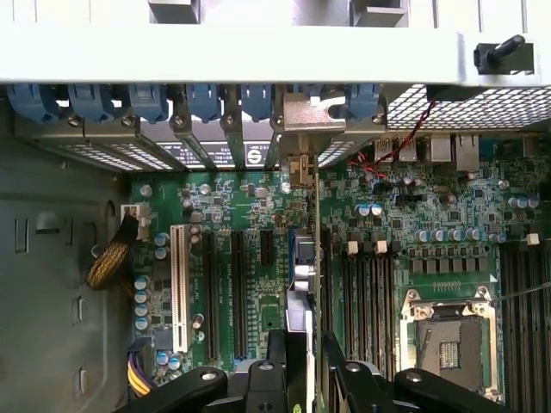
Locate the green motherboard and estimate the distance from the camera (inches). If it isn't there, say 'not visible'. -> (258, 198), 9.8 inches
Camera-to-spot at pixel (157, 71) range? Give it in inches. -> 3.7
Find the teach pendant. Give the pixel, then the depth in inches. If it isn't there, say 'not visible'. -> not visible
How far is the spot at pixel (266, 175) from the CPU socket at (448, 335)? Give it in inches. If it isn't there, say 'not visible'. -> 7.2
